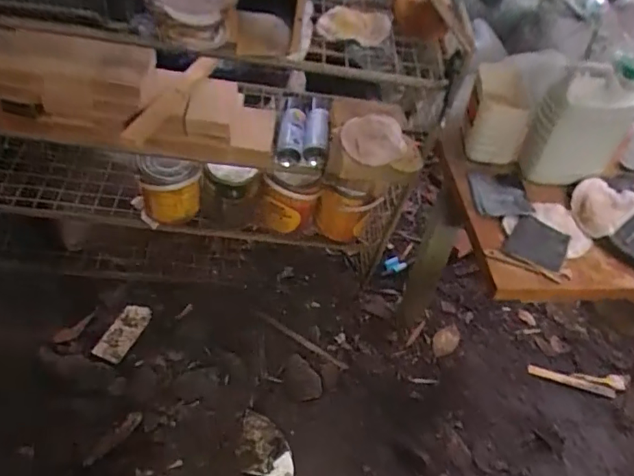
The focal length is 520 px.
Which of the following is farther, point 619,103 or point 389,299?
point 389,299

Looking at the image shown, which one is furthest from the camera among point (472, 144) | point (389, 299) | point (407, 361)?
point (389, 299)

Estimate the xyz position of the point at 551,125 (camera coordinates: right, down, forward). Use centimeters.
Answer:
(49.7, -23.9, 109.8)

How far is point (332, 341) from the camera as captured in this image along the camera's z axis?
182.0cm

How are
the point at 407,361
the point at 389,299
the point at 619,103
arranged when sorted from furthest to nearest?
1. the point at 389,299
2. the point at 407,361
3. the point at 619,103

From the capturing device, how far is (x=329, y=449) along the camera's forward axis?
1.529 metres

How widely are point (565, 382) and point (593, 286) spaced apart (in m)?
0.909

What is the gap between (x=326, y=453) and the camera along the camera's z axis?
1519 millimetres

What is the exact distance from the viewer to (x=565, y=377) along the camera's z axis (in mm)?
1819

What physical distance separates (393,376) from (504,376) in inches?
16.90

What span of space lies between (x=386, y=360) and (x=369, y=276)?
1.178 ft

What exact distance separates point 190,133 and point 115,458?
0.933m

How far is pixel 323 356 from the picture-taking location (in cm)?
170.6

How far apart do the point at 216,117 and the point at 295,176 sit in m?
0.267

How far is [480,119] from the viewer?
1.257 metres

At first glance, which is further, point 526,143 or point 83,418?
point 83,418

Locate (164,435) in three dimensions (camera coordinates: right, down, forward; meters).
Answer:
(-0.449, 0.578, 1.513)

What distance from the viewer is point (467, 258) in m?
2.206

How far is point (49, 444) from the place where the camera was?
1479mm

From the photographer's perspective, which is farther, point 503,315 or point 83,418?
point 503,315

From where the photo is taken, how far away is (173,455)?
148.5 cm

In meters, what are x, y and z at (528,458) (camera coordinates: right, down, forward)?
(0.644, 0.672, 1.577)

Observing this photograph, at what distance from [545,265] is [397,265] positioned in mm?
1020
